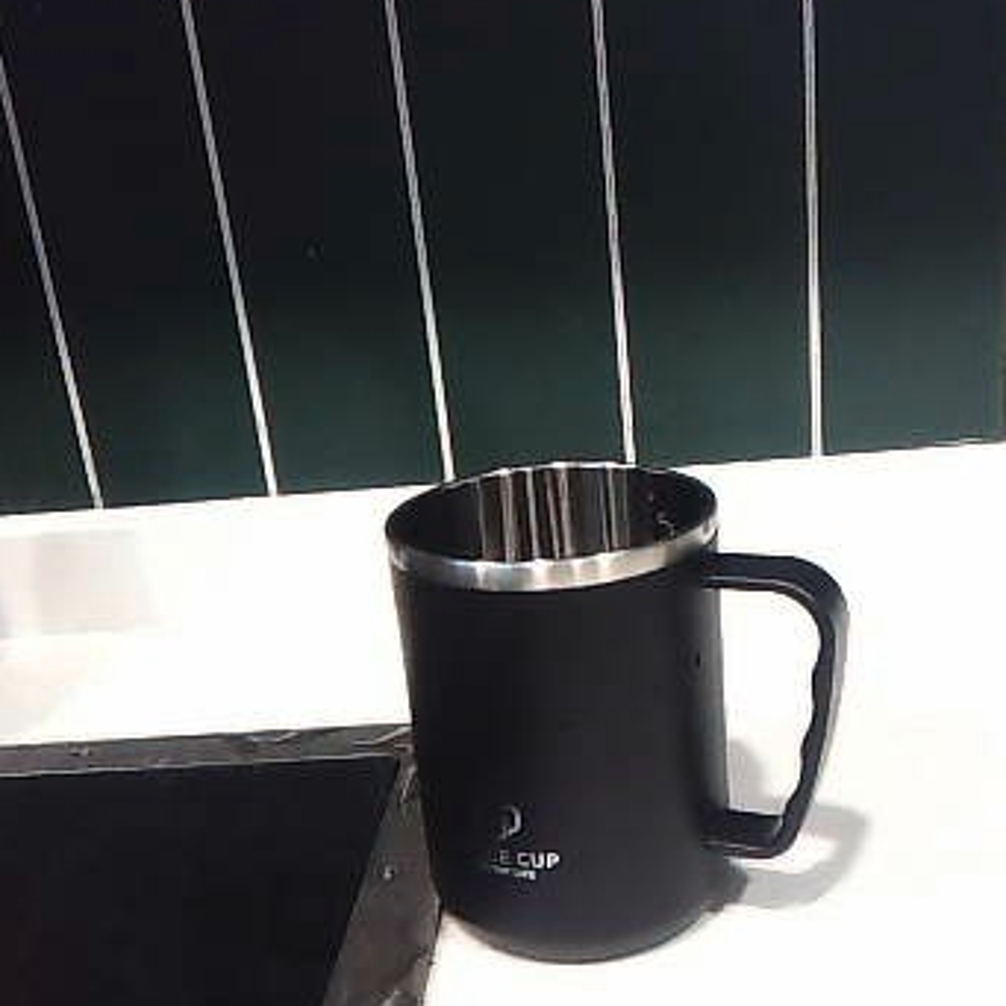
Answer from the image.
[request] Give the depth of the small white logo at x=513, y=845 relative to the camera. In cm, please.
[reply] 33.0cm
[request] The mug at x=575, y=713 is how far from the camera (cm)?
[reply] 31.9cm
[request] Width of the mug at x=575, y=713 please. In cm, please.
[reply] 10.7cm
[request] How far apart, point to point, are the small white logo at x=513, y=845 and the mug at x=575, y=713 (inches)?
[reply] 1.5in
